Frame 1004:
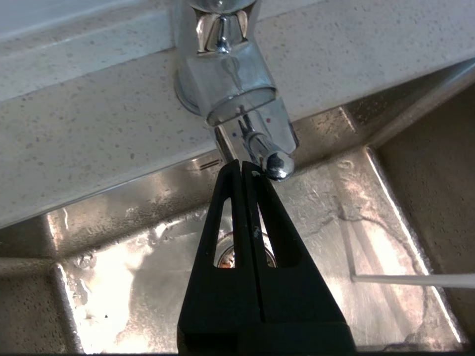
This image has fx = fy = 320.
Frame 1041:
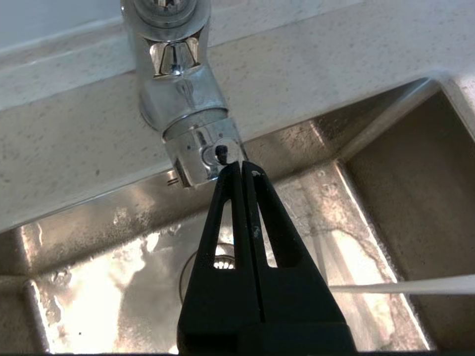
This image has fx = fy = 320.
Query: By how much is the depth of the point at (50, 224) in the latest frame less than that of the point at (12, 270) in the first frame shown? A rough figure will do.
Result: 7 cm
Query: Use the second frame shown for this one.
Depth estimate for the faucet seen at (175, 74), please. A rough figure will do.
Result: around 18 cm
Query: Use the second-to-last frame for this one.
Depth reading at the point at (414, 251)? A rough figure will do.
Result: around 42 cm
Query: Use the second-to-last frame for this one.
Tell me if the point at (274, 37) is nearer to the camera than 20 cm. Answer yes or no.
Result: no
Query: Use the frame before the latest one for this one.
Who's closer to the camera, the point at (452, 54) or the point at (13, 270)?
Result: the point at (452, 54)
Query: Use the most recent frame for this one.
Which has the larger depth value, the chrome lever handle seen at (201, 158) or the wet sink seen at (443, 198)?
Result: the wet sink
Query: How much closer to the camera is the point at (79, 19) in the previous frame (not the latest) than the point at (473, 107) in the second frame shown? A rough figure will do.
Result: 8 cm
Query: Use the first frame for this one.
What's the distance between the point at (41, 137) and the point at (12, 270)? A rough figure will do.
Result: around 18 cm
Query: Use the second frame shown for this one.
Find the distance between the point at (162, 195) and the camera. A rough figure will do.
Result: around 29 cm
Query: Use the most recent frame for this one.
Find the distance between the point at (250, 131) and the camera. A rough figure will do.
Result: around 25 cm
